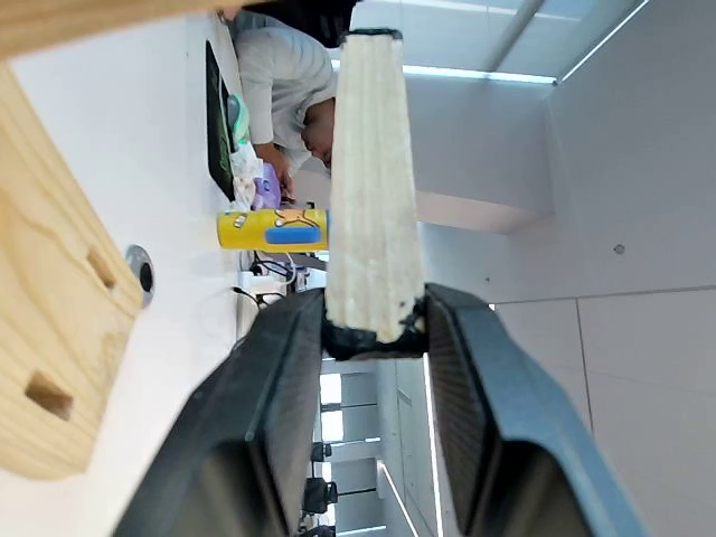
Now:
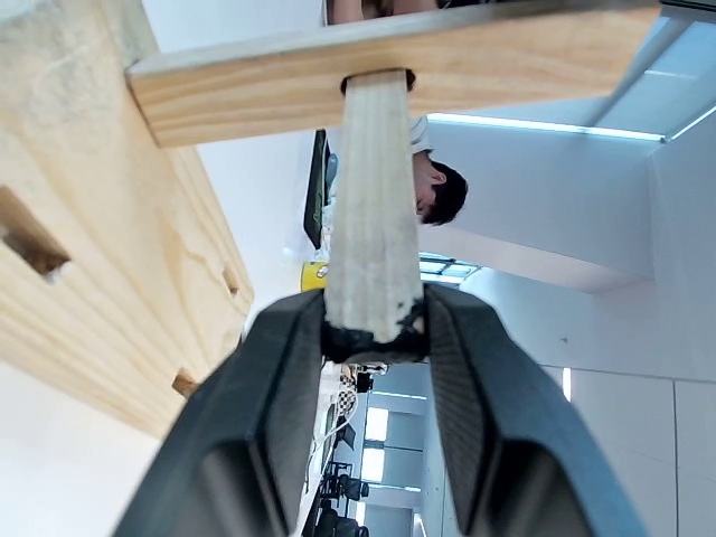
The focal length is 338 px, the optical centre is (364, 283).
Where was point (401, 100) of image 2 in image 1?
moved
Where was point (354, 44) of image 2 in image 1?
out of view
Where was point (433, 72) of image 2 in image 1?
out of view
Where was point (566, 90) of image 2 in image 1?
out of view
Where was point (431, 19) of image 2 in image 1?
out of view
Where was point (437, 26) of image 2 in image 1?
out of view
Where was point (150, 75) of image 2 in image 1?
out of view
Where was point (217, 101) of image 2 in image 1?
out of view
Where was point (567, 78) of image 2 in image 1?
out of view
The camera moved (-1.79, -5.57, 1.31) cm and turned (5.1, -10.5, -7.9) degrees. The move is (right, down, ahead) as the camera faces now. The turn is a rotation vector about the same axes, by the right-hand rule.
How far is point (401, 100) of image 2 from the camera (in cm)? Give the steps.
Match in image 1: it moved, so can't triangulate
Depth: about 11.5 cm
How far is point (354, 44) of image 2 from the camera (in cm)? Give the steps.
Match in image 1: out of view, so can't triangulate
Depth: about 11.3 cm
